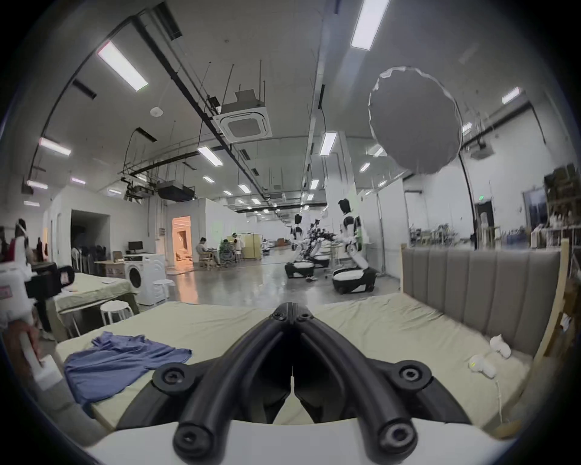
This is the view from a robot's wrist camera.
Q: Say which is nearer to the lens: the surface at x=364, y=152 or the surface at x=185, y=340. Tell me briefly.
A: That would be the surface at x=185, y=340.
Q: Which is the more faraway one, the surface at x=273, y=115 or the surface at x=335, y=240? Tell me briefly.
A: The farther one is the surface at x=273, y=115.
Q: Depth reading at the surface at x=169, y=275? Tell me briefly.
A: The camera is 15.8 ft from the surface at x=169, y=275.
Q: Of the two, the surface at x=209, y=159 and the surface at x=292, y=177, which one is farther back? Tell me briefly.
A: The more distant is the surface at x=292, y=177.
Q: Distance between the surface at x=292, y=177 and the surface at x=209, y=159 please
Tell me briefly.
A: Somewhere around 17.4 ft.
